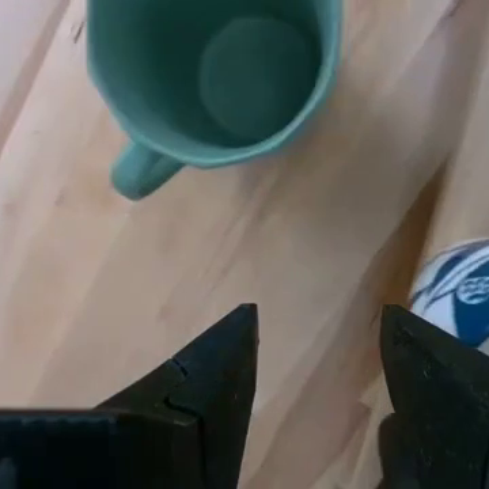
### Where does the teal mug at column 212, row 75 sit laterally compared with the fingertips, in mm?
50 to the left

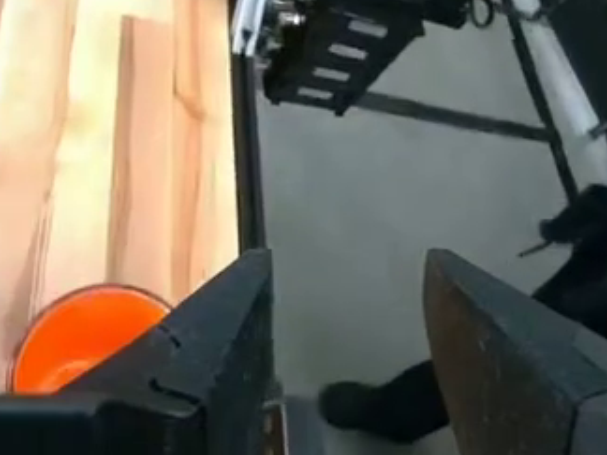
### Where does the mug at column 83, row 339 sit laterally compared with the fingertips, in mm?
116 to the left

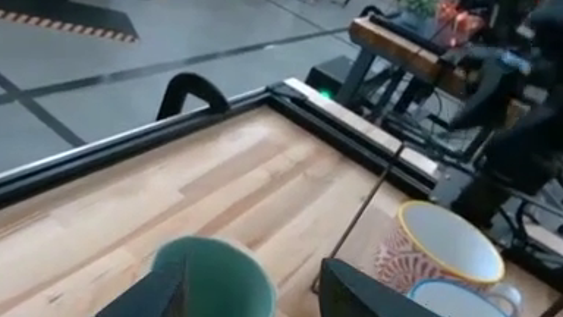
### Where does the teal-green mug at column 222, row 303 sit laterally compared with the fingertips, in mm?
7 to the left

